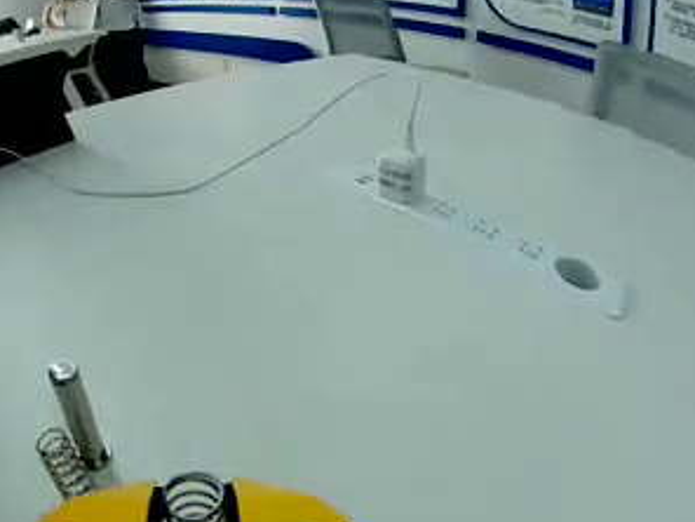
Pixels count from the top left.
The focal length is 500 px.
[request] Estimate depth: the spot at pixel (238, 222).
A: 28.2 inches
B: 14.8 inches
[reply] B: 14.8 inches
[request] Which one is farther, camera-wise: the spot at pixel (557, 273) or the spot at pixel (355, 412)?
A: the spot at pixel (355, 412)
B: the spot at pixel (557, 273)
[reply] B: the spot at pixel (557, 273)
[request] the spot at pixel (545, 142) vs the spot at pixel (271, 198), which is further away
A: the spot at pixel (545, 142)
B: the spot at pixel (271, 198)
[reply] A: the spot at pixel (545, 142)
[request] Work out how far the spot at pixel (581, 224) is from the camera's viewpoint.
A: 36.8 inches
B: 16.8 inches
[reply] B: 16.8 inches
[request] What's the depth to the spot at pixel (508, 318)?
A: 59.2 inches
B: 20.3 inches
C: 34.7 inches
D: 11.9 inches
[reply] D: 11.9 inches
[request] Distance from the spot at pixel (581, 224) to the spot at pixel (545, 142)?
A: 94.4 inches
B: 20.6 inches
C: 44.1 inches
D: 9.6 inches
[reply] D: 9.6 inches
